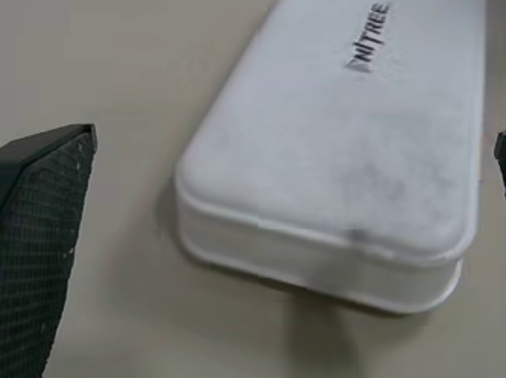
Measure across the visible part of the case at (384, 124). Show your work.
True size ≈ 8.2 cm
Edge pixels: (226, 82), (479, 150)
Apparent size = √((479 − 226)² + (150 − 82)²) = 262 px
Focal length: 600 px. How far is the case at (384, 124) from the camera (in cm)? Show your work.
Depth = focal length × true size ÷ apparent size = 600 × 8.2 ÷ 262 = 18.8 cm
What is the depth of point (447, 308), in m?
0.164
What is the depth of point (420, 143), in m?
0.176
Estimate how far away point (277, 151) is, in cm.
17.3
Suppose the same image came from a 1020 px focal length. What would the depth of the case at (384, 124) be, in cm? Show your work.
Depth = focal length × true size ÷ apparent size = 1020 × 8.2 ÷ 262 = 31.9 cm
